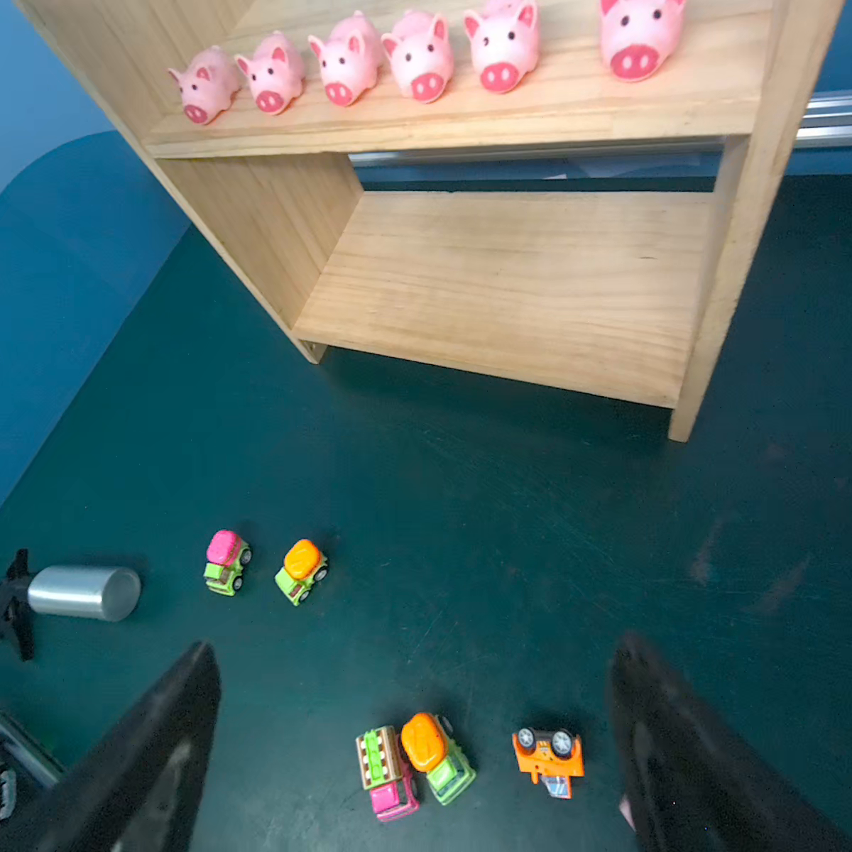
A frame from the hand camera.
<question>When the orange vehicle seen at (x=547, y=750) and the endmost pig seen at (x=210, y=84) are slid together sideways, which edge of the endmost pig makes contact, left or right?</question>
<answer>right</answer>
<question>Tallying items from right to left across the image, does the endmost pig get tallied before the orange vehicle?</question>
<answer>no</answer>
